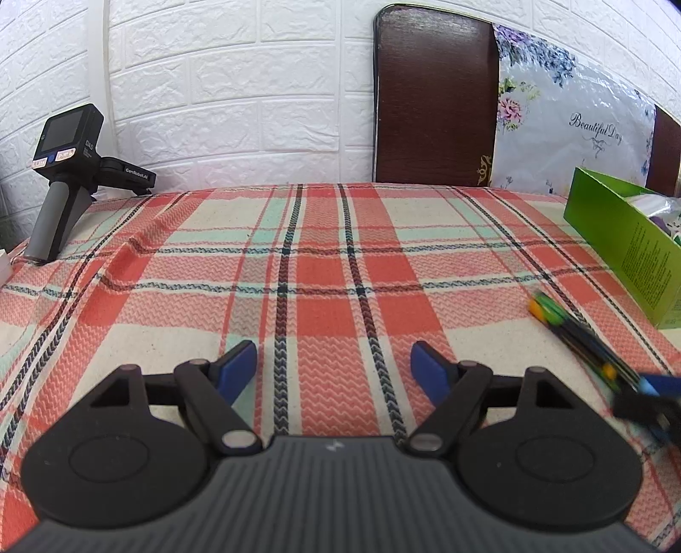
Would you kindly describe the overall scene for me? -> A checked cloth covers a flat surface in front of a white brick-patterned wall, with a dark brown panel standing at the back. A handheld device with a screen is on the left, while an open box and a bundle of slim, pen-like items are on the right. The black jaws of a gripper reach in from the bottom edge.
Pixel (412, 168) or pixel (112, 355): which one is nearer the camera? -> Pixel (112, 355).
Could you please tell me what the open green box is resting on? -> The checked cloth
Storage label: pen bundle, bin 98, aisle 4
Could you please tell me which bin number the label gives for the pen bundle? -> Bin 98
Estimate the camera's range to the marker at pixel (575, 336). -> 143 mm.
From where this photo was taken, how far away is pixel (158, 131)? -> 351 mm.
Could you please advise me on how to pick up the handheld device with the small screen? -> Hold it firmly by its grey handle and avoid pressing on the screen.
